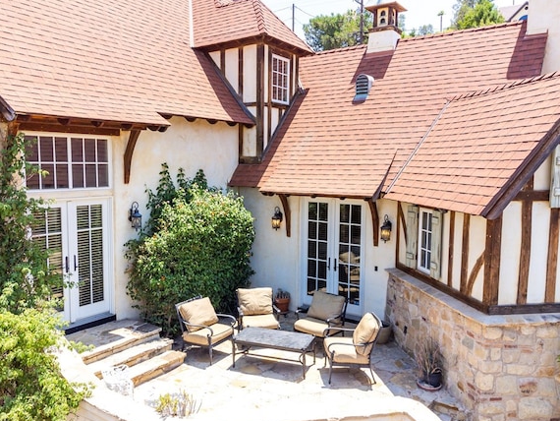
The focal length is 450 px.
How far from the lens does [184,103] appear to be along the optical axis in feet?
35.1

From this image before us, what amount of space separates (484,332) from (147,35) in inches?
410

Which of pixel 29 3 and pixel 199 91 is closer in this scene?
pixel 29 3

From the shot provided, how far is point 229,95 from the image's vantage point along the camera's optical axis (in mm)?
12325

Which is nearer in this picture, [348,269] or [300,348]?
[300,348]

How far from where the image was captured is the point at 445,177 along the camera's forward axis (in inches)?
316

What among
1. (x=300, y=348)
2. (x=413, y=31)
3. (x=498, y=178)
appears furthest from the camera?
(x=413, y=31)

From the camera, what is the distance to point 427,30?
4838 centimetres

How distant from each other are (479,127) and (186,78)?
7.18 metres

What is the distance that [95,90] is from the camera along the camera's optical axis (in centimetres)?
899

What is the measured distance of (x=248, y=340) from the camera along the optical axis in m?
8.42

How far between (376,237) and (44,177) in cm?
696

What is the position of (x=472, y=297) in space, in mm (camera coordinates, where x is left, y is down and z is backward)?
(-3167, 1434, -7441)

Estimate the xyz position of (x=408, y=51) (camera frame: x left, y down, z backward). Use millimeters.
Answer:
(-3654, -4523, -12881)

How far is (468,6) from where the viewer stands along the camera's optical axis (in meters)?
40.9

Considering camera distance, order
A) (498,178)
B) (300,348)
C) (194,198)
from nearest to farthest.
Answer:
(498,178) < (300,348) < (194,198)

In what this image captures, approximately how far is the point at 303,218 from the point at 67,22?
702cm

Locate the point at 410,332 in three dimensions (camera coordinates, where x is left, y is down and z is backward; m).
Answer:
(-2.63, 2.47, -9.11)

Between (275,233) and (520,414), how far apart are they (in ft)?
22.0

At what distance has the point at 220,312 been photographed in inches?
418

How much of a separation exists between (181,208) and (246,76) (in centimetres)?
472

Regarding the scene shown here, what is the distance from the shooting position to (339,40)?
35.9m

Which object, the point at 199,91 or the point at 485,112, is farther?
the point at 199,91
